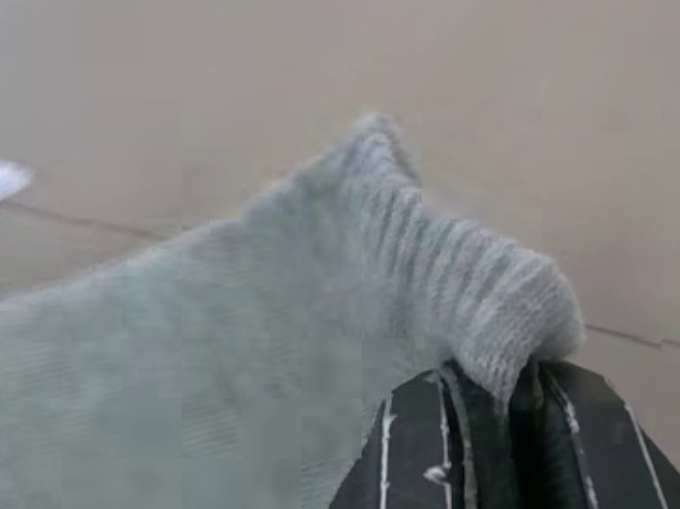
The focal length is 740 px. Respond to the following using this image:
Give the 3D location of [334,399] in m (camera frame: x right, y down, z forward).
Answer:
(-0.001, 0.023, 0.115)

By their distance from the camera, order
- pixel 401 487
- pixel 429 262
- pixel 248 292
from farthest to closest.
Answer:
1. pixel 248 292
2. pixel 429 262
3. pixel 401 487

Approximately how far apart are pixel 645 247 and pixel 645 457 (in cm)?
15.2

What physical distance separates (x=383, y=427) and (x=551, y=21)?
0.796ft

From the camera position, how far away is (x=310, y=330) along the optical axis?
114 millimetres

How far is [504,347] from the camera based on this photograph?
0.080 m

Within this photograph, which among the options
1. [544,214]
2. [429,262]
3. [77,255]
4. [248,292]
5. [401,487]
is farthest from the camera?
[77,255]

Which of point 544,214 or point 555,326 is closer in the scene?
point 555,326

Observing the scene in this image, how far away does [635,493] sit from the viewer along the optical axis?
0.061 metres

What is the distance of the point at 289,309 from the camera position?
11.6 cm

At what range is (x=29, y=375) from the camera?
13.4 centimetres

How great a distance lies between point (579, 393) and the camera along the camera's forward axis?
72mm

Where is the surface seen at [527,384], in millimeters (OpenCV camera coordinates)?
(21, 14, 78)

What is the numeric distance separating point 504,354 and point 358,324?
33mm

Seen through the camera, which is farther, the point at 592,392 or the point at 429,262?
the point at 429,262

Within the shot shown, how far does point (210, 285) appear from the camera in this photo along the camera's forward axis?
0.122 m

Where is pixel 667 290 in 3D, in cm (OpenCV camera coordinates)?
(9.0, 1.0, 19.2)

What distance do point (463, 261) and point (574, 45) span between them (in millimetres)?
203

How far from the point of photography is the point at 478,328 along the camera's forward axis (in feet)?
0.271

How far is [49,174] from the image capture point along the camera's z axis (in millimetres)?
337

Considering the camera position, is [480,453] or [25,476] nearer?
[480,453]

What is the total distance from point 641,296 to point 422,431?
0.144 meters

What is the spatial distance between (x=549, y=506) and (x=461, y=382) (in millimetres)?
18
